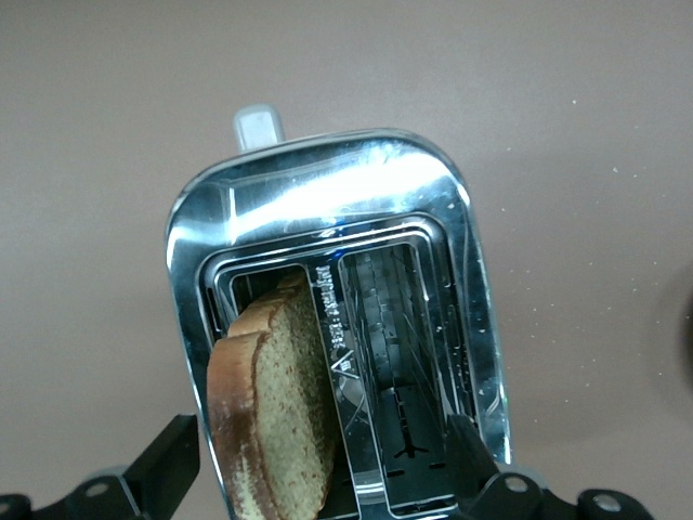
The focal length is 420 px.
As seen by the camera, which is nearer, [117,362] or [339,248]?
[339,248]

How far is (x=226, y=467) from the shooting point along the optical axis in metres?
0.156

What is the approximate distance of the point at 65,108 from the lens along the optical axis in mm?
360

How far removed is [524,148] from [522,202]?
0.152 ft

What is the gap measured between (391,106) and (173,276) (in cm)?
24.9

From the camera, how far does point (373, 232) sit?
19.2 centimetres

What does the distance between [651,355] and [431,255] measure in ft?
1.081

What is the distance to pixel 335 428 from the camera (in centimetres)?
25.3

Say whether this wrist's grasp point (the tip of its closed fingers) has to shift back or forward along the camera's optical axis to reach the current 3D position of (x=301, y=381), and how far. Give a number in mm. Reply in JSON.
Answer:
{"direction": "forward", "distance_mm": 54}

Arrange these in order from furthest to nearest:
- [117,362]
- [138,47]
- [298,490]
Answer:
[117,362] > [138,47] > [298,490]

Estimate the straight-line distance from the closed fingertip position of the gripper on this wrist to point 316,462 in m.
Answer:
0.069

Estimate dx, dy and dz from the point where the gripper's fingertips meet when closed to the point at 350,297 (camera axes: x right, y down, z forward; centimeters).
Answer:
(1.0, -4.7, 3.6)

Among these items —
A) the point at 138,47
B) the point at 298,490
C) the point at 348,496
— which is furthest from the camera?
the point at 138,47

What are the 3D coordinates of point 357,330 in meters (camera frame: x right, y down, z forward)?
(0.004, 0.033, 0.209)

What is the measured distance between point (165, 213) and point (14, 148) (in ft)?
0.462

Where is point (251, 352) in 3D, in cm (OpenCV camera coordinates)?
(-3.9, 3.5, 16.7)

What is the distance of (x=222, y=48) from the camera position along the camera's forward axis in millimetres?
355

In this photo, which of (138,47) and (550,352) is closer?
(138,47)

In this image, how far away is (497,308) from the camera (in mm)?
387

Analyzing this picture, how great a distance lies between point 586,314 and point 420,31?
0.294 metres

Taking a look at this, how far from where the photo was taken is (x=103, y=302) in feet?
1.253

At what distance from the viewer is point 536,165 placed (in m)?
0.370

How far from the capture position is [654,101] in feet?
1.192

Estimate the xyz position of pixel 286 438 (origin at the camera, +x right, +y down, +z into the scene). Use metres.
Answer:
(-0.028, 0.076, 0.183)

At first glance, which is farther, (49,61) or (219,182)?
(49,61)

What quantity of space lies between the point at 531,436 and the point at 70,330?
1.465ft

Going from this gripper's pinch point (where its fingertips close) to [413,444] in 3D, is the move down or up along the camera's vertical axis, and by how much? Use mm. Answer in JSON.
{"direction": "down", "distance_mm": 44}
